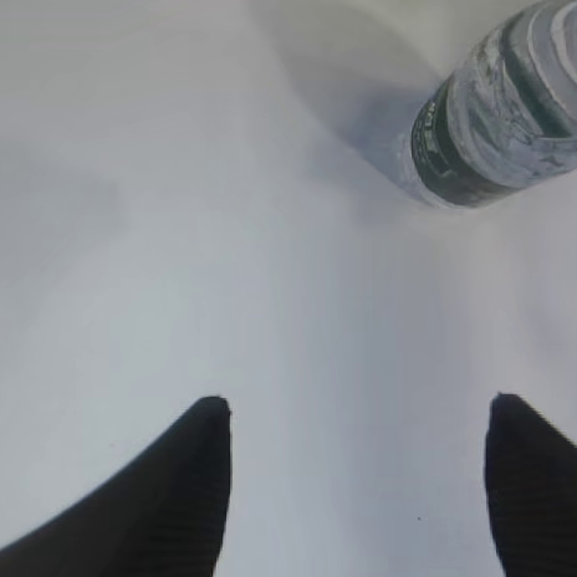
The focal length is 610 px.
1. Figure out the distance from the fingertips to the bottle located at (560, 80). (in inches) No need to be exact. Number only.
5
